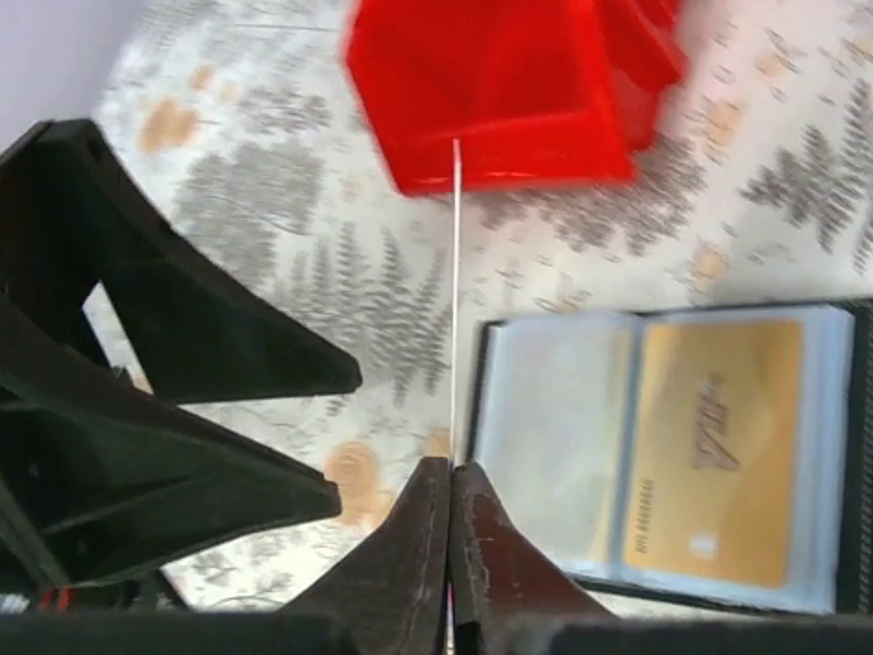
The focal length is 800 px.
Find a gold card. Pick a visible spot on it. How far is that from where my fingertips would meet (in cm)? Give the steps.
Where the fingertips would meet: at (452, 477), depth ≈ 14.9 cm
Gold card: at (707, 522), depth ≈ 25.9 cm
Ahead = object depth − fingertip depth = 25.9 − 14.9 = 11.0 cm
Right of the fingertips ≈ 8.2 cm
Down from the fingertips ≈ 2.8 cm
Straight-line distance = √(ahead² + right² + down²) = √(11.0² + 8.2² + 2.8²) = 14.0 cm
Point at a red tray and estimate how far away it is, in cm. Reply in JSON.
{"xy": [500, 65], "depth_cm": 38.1}
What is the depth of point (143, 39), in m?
0.647
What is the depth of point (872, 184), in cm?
26.3
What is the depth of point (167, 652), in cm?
3.3
